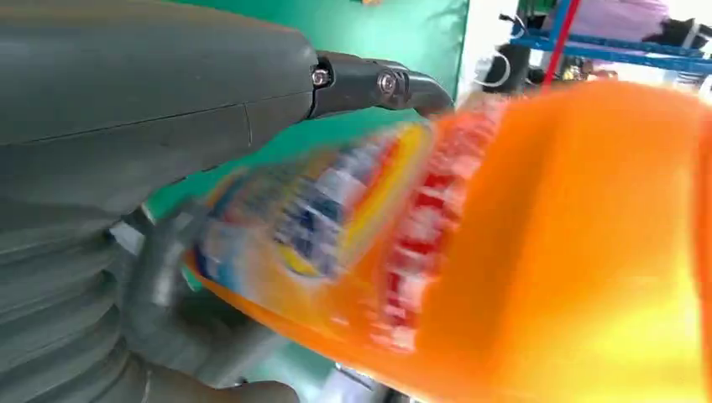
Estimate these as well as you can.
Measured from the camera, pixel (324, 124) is 44.8 cm away.
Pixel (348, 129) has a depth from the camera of 49.3 cm.
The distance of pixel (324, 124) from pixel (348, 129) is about 5.3 cm.
